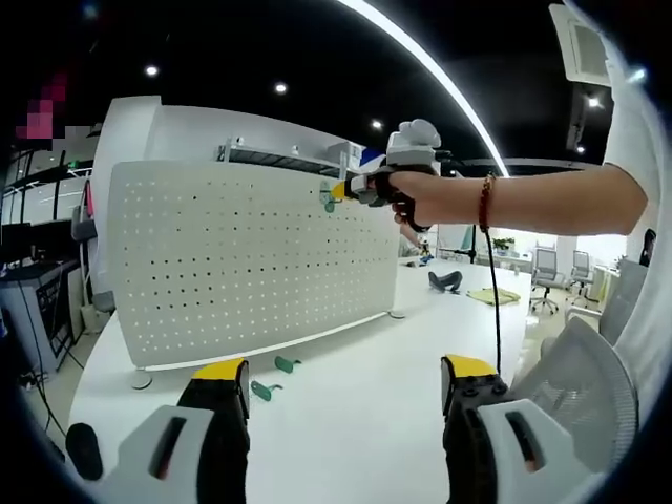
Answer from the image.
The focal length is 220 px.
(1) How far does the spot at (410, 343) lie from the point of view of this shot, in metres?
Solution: 0.48 metres
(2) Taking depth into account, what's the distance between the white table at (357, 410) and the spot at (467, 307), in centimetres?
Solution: 63 centimetres
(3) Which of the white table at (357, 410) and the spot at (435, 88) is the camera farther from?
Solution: the spot at (435, 88)
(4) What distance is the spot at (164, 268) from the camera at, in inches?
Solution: 11 inches
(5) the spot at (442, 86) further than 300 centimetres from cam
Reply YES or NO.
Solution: NO
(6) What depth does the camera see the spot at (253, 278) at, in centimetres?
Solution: 39 centimetres
